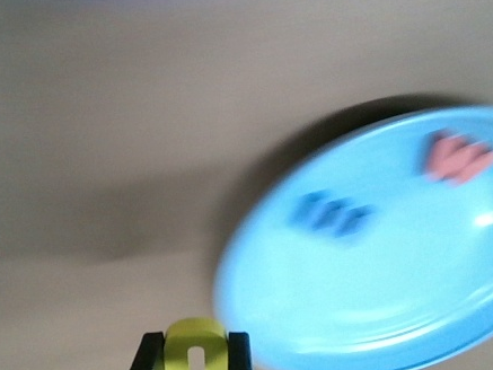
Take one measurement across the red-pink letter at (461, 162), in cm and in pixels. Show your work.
Actual span ≈ 2.5 cm
Edges: (454, 183), (470, 137)
Span in pixels = √((470 − 454)² + (183 − 137)²) = 49 px
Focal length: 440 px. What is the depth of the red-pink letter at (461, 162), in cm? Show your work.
Depth = focal length × actual span / span in pixels = 440 × 2.5 / 49 = 22.4 cm
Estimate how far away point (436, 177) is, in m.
0.213
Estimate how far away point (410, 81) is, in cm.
19.4
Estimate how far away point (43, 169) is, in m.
0.198
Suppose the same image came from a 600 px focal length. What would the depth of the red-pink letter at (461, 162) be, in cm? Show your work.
Depth = focal length × actual span / span in pixels = 600 × 2.5 / 49 = 30.6 cm
